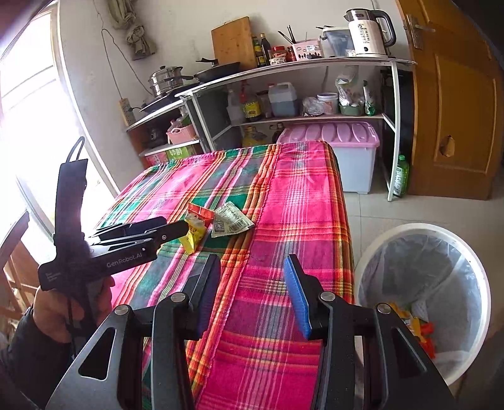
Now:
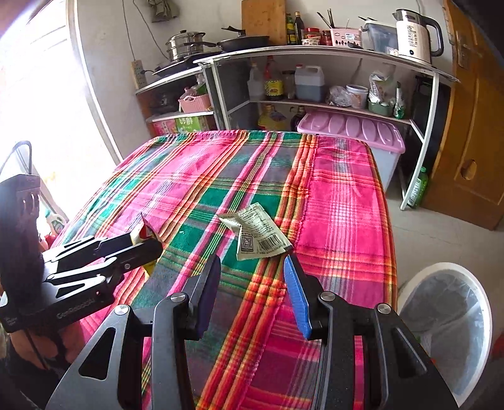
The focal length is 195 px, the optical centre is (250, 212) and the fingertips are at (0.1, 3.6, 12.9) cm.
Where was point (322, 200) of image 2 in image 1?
[280, 191]
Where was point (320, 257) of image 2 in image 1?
[277, 229]
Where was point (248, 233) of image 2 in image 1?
[220, 220]
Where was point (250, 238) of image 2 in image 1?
[222, 223]
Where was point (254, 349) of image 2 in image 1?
[226, 300]
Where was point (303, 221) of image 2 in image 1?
[263, 207]
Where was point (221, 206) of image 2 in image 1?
[203, 208]
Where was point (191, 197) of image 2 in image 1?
[180, 206]
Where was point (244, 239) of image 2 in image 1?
[217, 224]
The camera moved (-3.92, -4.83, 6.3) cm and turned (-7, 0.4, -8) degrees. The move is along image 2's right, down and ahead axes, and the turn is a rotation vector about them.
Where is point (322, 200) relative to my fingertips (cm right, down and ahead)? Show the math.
Same point in image 1: (280, 191)
Lens distortion: too large to triangulate
Estimated depth ≈ 23.1 cm
Right of the camera ≈ 9.0 cm
Down from the camera ≈ -1.4 cm
Offset = (right, down, depth) - fingertips = (9.0, -1.4, 23.1) - (0.1, 3.6, 12.9) = (8.9, -5.0, 10.2) cm
Would closing now pinch that exact spot? no
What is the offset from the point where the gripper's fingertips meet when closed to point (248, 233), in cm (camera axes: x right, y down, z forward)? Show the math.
Same point in image 1: (220, 220)
Lens distortion: small
With the camera's turn undone = (220, 220) rotated by (7, -0.4, 8) degrees = (219, 192)
Parallax in y = 192 - 233 = -41 px
Pixels from centre = 192 - 212 = -20 px
Depth = (focal length · move down - pixels from centre · move ahead) / parallax = (195 · (-4.83) - (-20) · 6.3) / (-41) = (-941.85 - (-126)) / (-41) = -815.85 / (-41) = 19.9 cm
Right of the camera = (x - centre x) · depth / focal length = (248 - 250) · 19.9 / 195 = -0.2 cm
Down from the camera = (y - centre y) · depth / focal length = (233 - 212) · 19.9 / 195 = 2.1 cm
Offset = (right, down, depth) - fingertips = (-0.2, 2.1, 19.9) - (0.1, 3.6, 12.9) = (-0.3, -1.5, 7.0) cm
Would closing now pinch that exact spot? no
